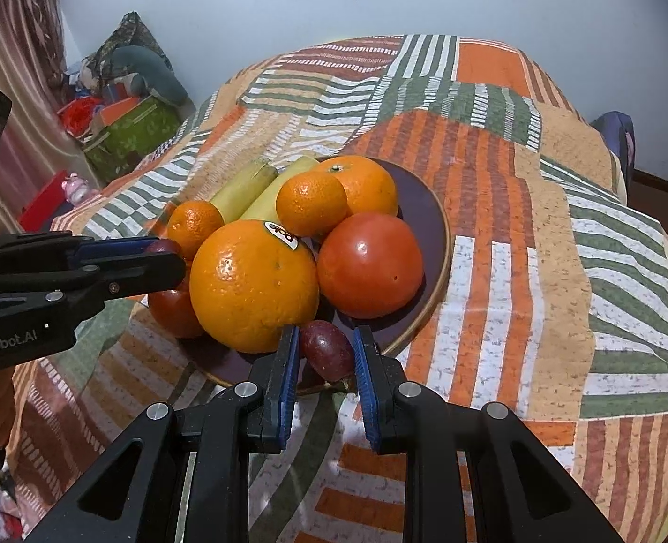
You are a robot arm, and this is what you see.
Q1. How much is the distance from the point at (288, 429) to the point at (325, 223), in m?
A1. 0.088 metres.

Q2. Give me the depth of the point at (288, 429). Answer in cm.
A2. 7.2 centimetres.

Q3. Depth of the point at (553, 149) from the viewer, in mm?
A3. 235 millimetres.

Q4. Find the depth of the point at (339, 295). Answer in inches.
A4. 5.1 inches.

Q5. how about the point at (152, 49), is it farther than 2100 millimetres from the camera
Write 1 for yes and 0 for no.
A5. 0

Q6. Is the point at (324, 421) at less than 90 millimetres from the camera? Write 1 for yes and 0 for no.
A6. 0

